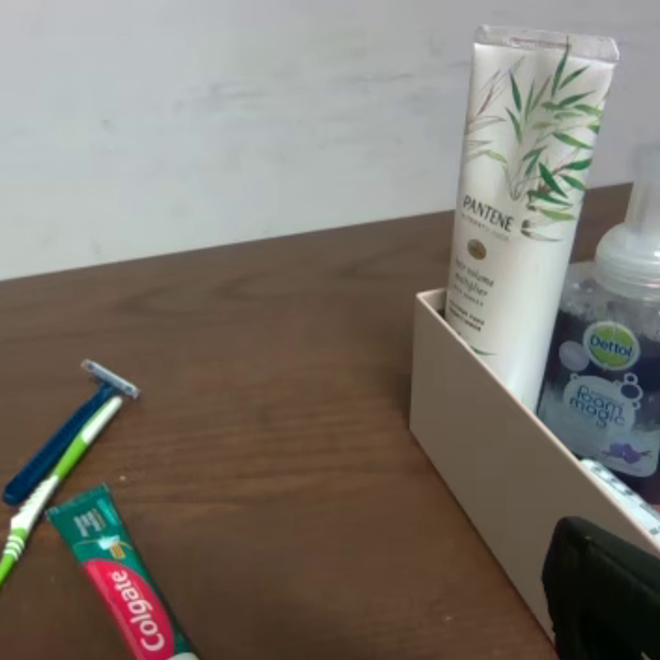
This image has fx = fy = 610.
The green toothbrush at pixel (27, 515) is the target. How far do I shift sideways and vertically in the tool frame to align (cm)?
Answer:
11.4 cm to the left, 15.4 cm down
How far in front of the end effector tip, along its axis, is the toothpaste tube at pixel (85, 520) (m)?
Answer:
0.168 m
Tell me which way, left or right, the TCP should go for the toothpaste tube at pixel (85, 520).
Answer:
left
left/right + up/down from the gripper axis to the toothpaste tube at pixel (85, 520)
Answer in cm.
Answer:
8.1 cm to the left, 15.0 cm down
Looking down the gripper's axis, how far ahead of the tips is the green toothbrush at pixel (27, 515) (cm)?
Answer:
17.7 cm
